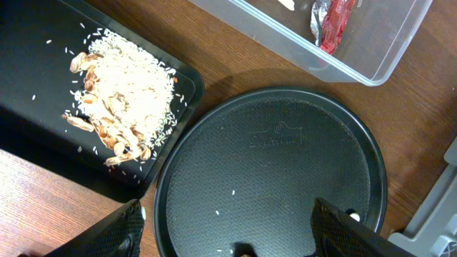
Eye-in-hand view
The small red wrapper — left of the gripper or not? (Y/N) N
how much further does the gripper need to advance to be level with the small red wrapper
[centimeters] 27.9 cm
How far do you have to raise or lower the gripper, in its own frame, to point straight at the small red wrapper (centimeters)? Up: 7.0 cm
